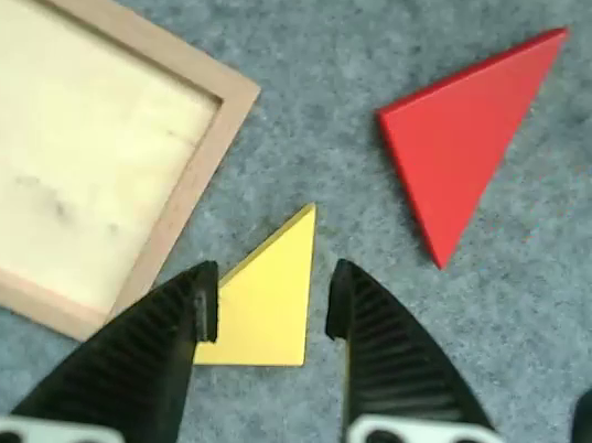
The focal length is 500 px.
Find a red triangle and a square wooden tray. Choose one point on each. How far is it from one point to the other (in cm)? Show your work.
Red triangle: at (449, 132), depth ≈ 17.8 cm
Square wooden tray: at (61, 133), depth ≈ 18.4 cm
Difference in the image plane ≈ 14.1 cm
Depth difference = 18.4 - 17.8 = 0.6 cm
Total distance = √(difference in the image plane² + depth difference²) = √(14.1² + 0.6²) = 14.1 cm
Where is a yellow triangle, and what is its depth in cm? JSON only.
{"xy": [262, 317], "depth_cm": 20.0}
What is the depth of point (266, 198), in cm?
19.5
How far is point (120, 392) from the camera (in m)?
0.08
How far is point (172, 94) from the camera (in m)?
0.18
